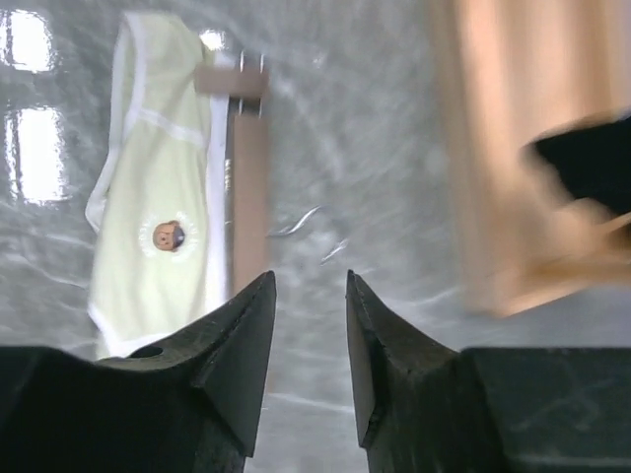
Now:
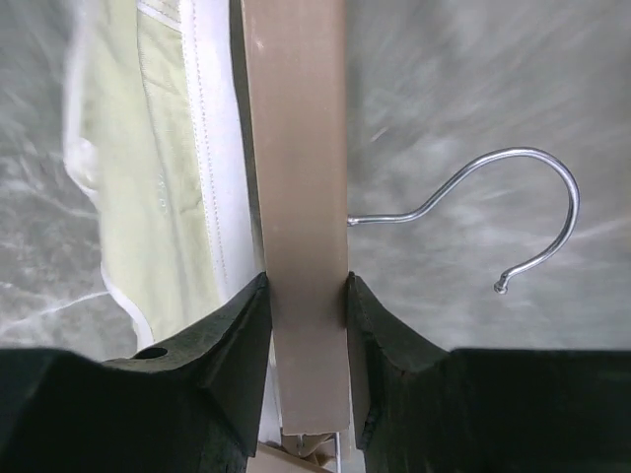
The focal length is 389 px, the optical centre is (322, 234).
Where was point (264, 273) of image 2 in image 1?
moved
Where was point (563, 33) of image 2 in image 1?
[395, 171]
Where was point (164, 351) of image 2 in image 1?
on the gripper
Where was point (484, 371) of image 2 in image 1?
on the gripper
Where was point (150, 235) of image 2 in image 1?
[116, 296]
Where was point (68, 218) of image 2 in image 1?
[50, 283]
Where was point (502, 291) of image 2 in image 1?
hidden
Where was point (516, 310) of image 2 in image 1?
hidden
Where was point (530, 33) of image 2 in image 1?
[376, 170]
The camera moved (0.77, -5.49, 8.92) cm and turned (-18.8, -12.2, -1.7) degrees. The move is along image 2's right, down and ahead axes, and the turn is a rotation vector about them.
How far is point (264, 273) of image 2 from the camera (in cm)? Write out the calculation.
In image 1: it moved, so can't triangulate
Estimated depth ≈ 13.9 cm
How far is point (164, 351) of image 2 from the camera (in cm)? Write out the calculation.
In image 1: it moves with the camera, so can't triangulate
Estimated depth ≈ 7.5 cm
